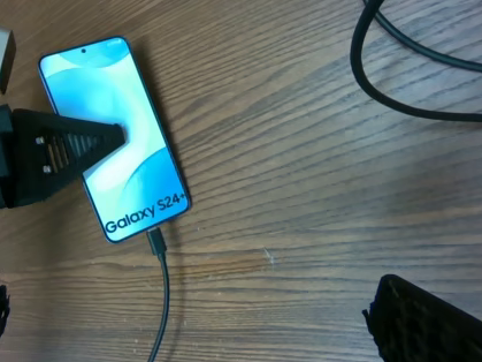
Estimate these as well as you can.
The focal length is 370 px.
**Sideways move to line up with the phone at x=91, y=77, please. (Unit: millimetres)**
85 mm to the left

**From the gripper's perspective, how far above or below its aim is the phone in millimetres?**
3 mm up

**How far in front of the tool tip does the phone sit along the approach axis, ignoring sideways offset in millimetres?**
227 mm

